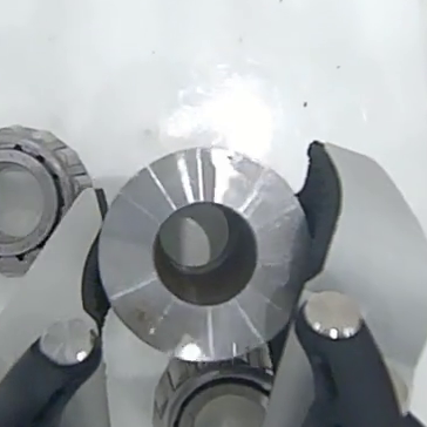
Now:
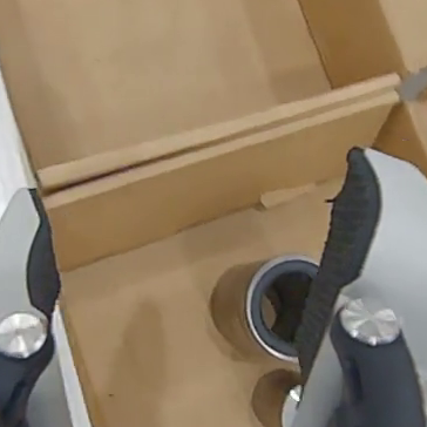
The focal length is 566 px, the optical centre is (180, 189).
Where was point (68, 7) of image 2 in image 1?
out of view
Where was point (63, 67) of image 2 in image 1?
out of view
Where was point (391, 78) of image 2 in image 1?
out of view
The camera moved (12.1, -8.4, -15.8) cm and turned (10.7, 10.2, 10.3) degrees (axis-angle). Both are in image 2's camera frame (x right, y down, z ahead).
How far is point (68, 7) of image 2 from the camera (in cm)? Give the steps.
Same point in image 1: out of view, so can't triangulate
Estimated depth ≈ 35.3 cm
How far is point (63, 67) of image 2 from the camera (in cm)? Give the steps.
Same point in image 1: out of view, so can't triangulate
Estimated depth ≈ 34.6 cm
